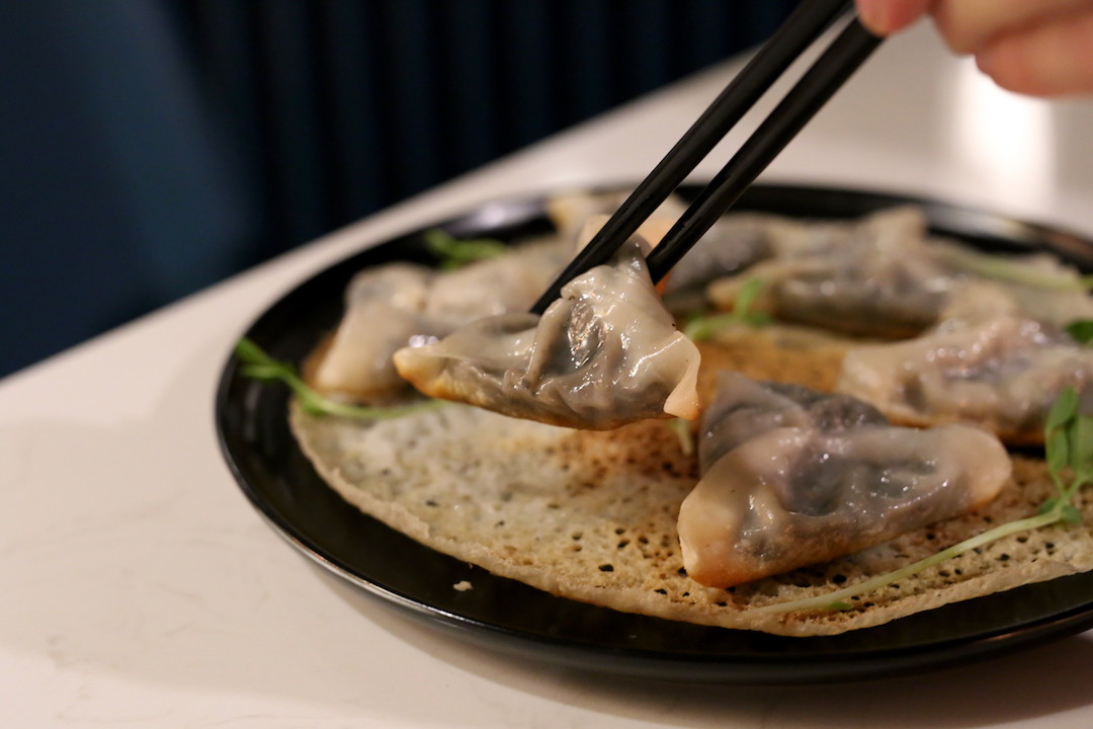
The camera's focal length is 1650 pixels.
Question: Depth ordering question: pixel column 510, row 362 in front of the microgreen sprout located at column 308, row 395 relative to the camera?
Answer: Yep

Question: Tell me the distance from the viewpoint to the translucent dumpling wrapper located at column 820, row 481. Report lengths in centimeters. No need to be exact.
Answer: 40 centimeters

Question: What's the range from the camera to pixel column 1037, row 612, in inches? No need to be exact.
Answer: 14 inches

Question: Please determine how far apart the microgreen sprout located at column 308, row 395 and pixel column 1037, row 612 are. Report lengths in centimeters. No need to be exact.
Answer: 20 centimeters

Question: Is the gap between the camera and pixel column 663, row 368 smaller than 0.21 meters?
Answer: Nope

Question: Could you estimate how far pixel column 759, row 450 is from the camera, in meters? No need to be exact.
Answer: 0.40 meters

